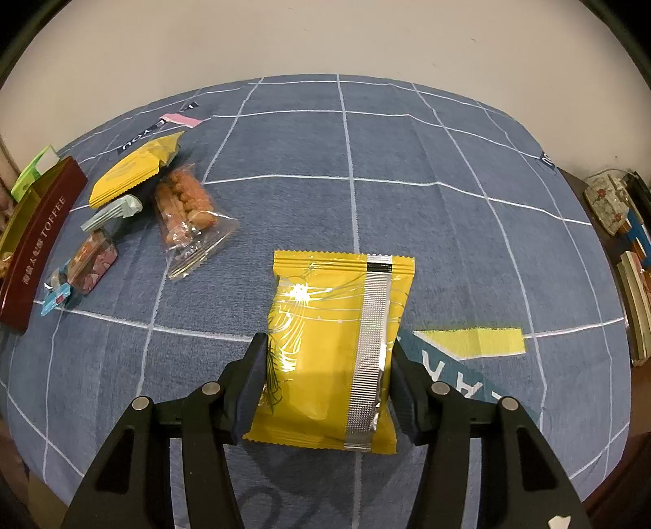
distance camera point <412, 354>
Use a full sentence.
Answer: Point <412, 354> lies at roughly 12.1 centimeters from the camera.
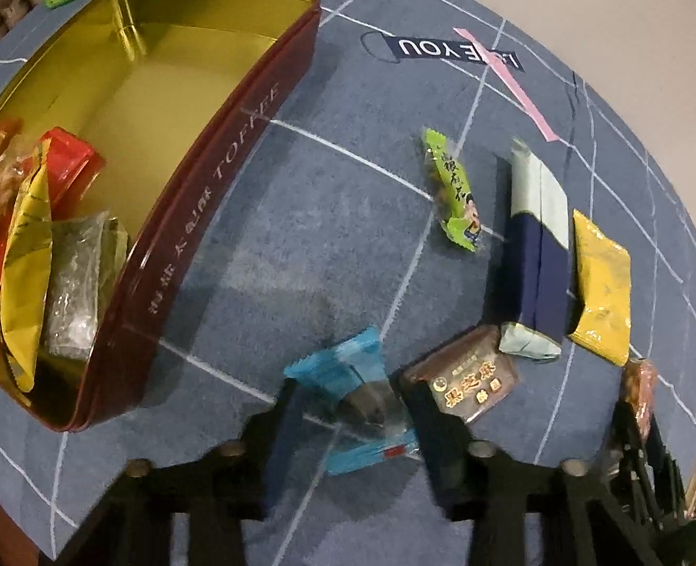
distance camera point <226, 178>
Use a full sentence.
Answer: Point <226, 178> lies at roughly 13.6 centimeters from the camera.
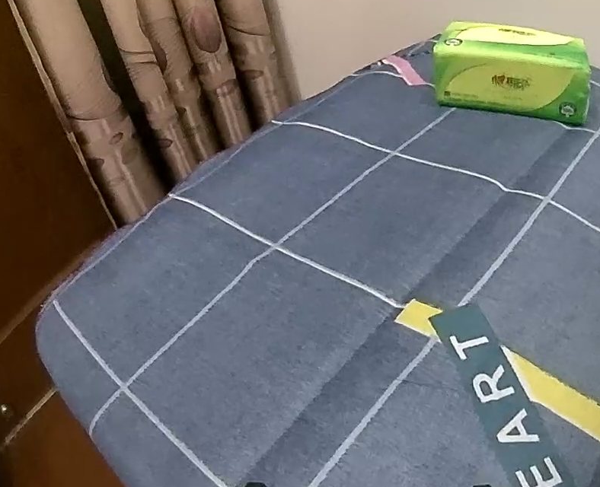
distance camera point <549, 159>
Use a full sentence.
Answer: Point <549, 159> lies at roughly 31.4 centimeters from the camera.
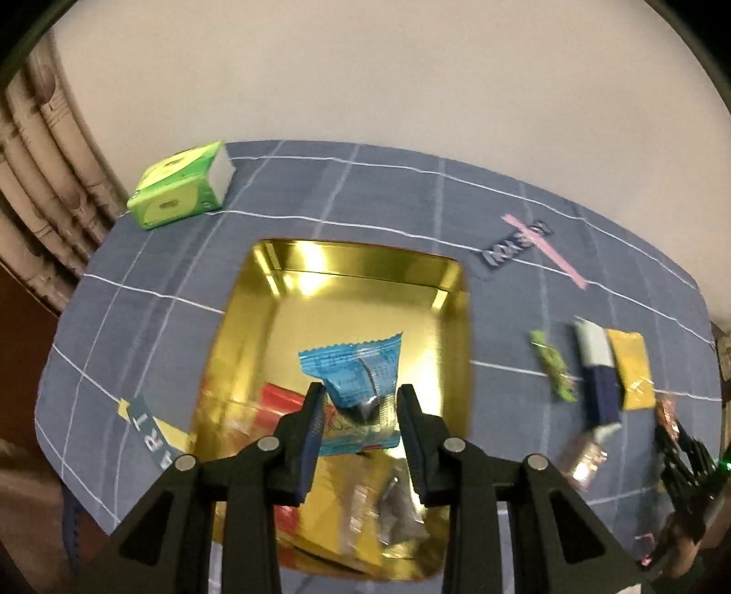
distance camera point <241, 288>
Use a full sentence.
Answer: Point <241, 288> lies at roughly 20.4 centimeters from the camera.
